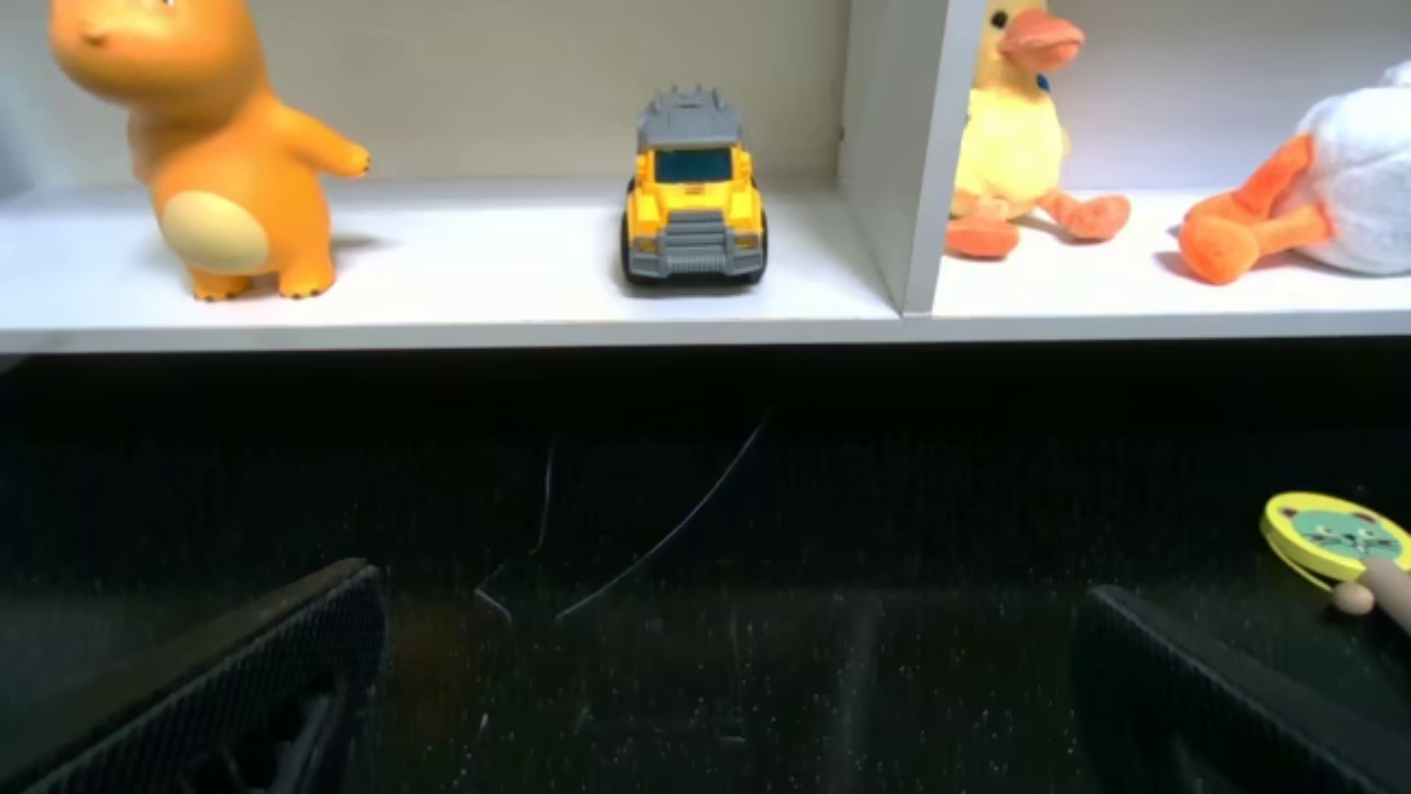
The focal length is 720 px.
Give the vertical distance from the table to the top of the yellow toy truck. approximately 0.163 m
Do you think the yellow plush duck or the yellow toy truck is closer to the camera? the yellow toy truck
